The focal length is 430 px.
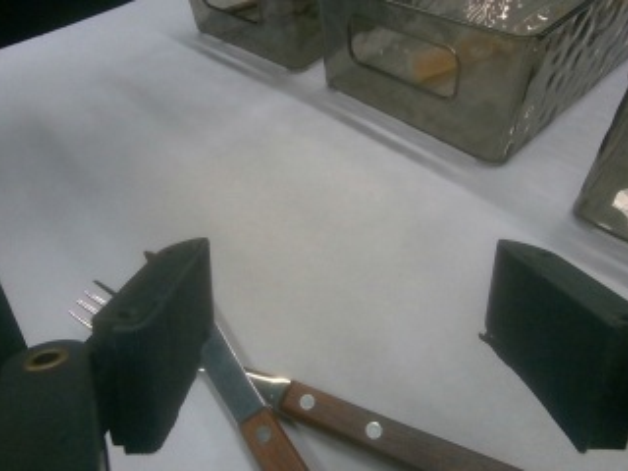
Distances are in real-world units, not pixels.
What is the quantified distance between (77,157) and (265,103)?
0.464 feet

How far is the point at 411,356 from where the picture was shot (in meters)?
0.182

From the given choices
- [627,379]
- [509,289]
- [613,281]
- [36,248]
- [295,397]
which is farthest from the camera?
[36,248]

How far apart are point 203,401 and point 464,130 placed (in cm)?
19.9

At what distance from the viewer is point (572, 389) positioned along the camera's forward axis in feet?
0.245

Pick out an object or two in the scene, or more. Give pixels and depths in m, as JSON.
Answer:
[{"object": "wood-handled knife", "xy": [240, 391], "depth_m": 0.172}]

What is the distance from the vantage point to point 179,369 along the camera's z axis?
0.079m

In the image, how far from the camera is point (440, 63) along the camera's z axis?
0.763 feet

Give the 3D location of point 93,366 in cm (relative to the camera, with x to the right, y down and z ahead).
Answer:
(-3.3, 2.0, 6.3)

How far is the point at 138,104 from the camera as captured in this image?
340 millimetres

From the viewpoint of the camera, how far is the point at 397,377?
0.578 feet

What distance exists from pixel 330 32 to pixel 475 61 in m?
0.112

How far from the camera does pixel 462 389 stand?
0.558 ft

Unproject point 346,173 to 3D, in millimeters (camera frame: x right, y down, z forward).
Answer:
(20, -38, 261)

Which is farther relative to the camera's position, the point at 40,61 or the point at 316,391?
the point at 40,61

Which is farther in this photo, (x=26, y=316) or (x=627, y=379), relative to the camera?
(x=26, y=316)

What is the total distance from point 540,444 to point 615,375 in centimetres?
10.8

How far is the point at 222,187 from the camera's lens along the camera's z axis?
26.5 centimetres
